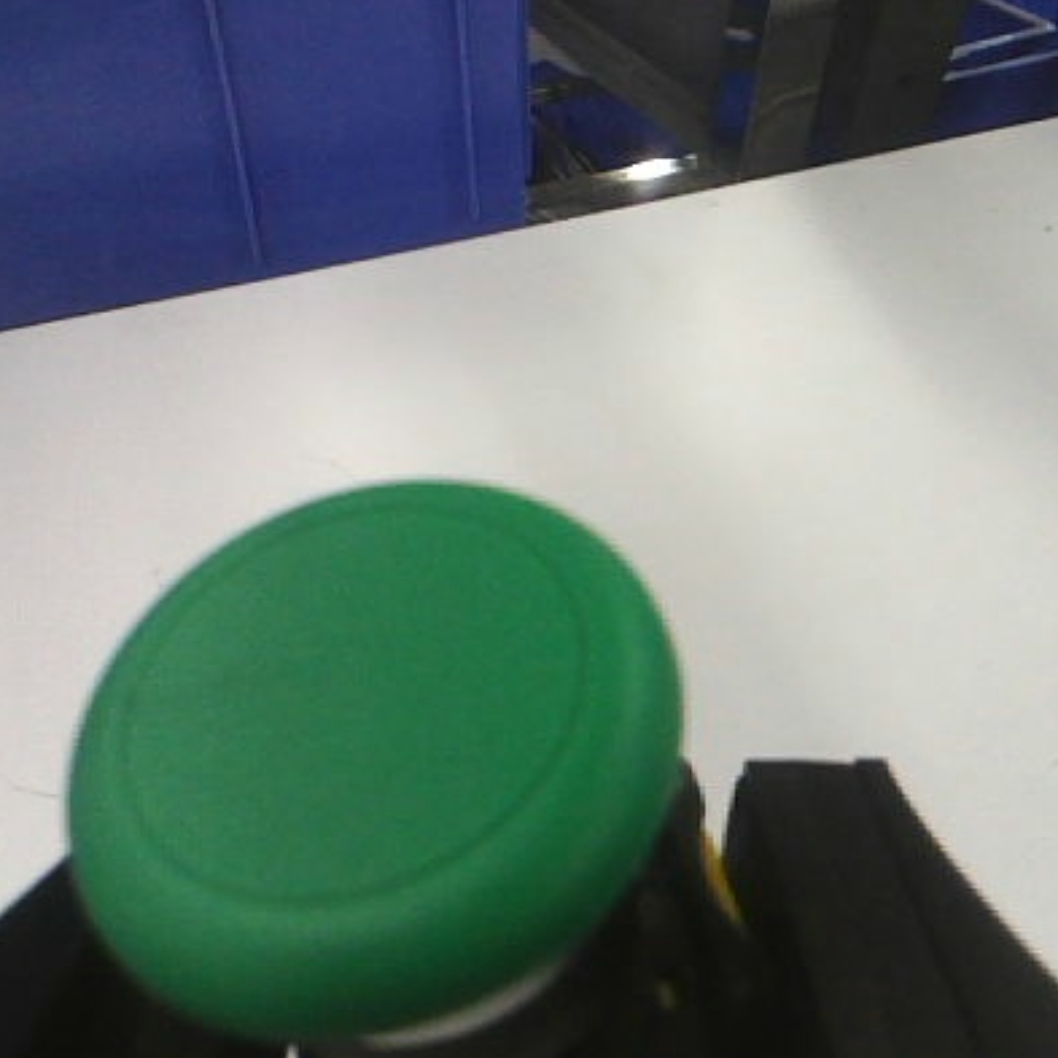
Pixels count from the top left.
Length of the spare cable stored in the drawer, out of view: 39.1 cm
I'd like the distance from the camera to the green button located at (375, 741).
7.7 centimetres.
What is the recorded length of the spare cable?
39.1 cm
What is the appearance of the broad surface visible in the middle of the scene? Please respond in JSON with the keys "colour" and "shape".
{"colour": "white", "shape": "flat"}
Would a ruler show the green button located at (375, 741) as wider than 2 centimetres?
Yes.
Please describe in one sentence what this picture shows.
The picture shows a round green object with a smooth top close to the camera, between dark gripper parts, with a pale flat surface and a blue panel behind it.
